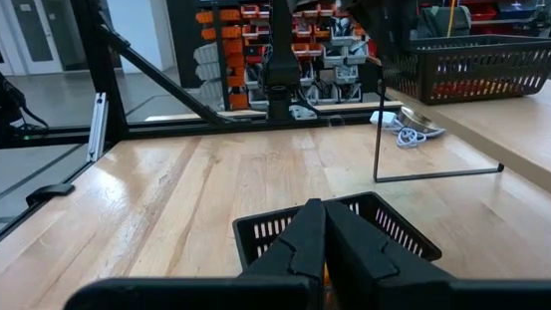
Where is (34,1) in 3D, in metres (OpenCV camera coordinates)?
(-2.973, -1.895, 4.100)

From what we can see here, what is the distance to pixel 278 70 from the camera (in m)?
0.672

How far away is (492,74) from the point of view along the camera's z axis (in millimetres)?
293

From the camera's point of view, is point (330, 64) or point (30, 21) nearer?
point (330, 64)

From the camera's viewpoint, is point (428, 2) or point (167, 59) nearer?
point (428, 2)

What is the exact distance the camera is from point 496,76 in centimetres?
29.5

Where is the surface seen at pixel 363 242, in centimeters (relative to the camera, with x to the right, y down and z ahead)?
(2.0, 2.0, 7.1)

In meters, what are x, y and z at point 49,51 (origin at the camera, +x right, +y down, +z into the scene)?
(-2.952, -1.354, 4.325)

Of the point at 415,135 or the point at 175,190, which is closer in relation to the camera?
the point at 175,190

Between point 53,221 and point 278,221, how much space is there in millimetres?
316

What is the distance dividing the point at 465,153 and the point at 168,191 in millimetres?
499

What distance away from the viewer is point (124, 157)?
62.7 cm

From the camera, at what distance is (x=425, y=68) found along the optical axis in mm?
294

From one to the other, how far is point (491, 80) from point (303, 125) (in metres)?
0.449

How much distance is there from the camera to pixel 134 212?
443 millimetres

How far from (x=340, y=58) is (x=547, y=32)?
69.76 inches

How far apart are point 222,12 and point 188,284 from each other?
2.603 meters

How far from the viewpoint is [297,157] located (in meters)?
0.577

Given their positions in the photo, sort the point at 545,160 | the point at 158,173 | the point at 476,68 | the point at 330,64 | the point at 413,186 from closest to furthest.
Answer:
the point at 545,160, the point at 476,68, the point at 413,186, the point at 158,173, the point at 330,64

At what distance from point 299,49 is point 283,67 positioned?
1603mm

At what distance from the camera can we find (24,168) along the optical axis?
2675mm

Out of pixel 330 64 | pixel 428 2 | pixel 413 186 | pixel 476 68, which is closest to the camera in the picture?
pixel 476 68

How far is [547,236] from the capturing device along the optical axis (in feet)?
1.105
